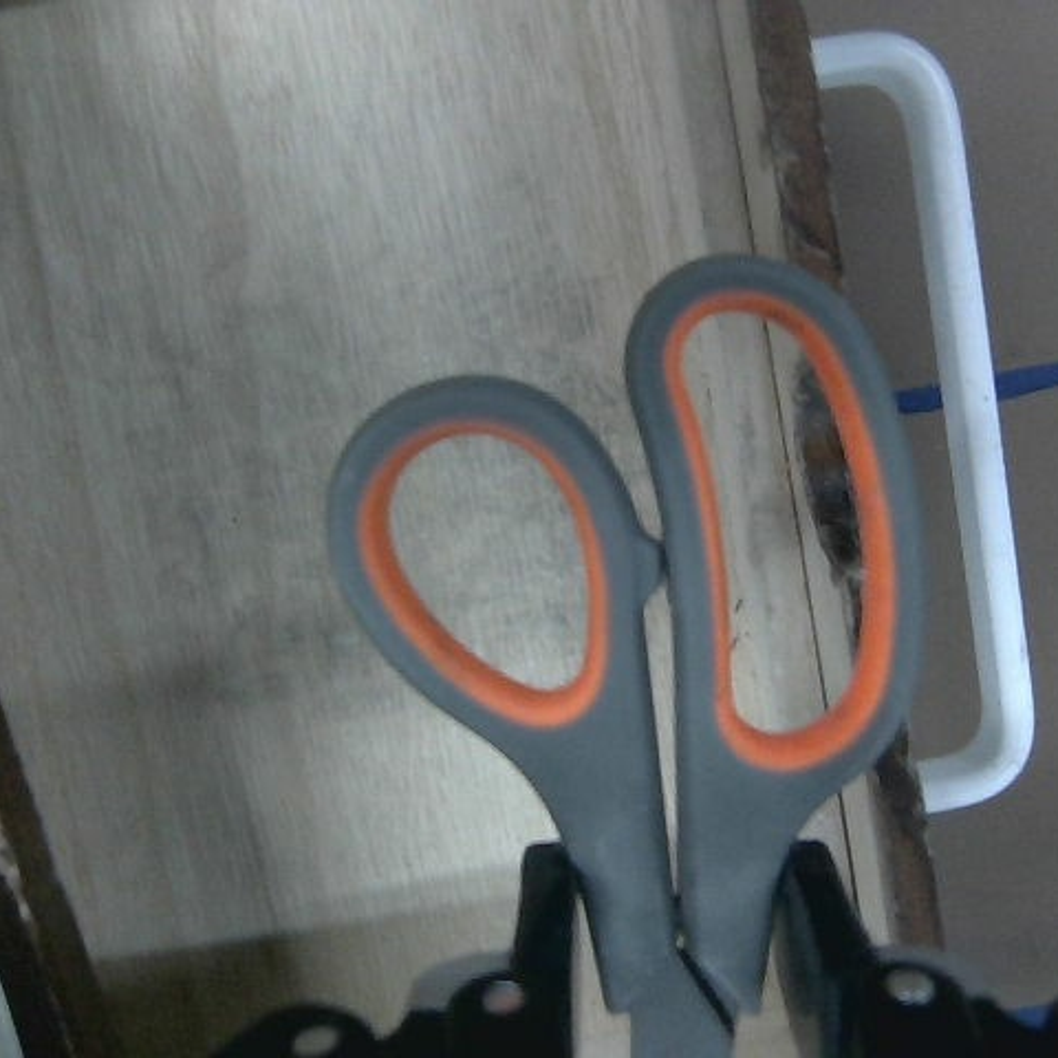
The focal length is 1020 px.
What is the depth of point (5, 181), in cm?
24.1
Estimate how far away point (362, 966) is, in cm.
27.7
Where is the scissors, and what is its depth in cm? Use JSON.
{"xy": [679, 959], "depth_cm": 15.4}
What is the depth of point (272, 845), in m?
0.271
